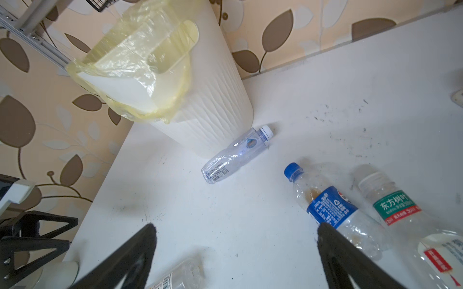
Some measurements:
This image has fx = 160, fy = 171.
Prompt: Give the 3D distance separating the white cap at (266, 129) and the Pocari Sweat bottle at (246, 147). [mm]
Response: 57

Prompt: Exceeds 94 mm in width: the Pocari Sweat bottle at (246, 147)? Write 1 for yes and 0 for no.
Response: 0

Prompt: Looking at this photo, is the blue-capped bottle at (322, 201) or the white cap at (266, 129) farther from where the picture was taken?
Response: white cap

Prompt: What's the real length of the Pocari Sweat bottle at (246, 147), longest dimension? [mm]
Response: 181

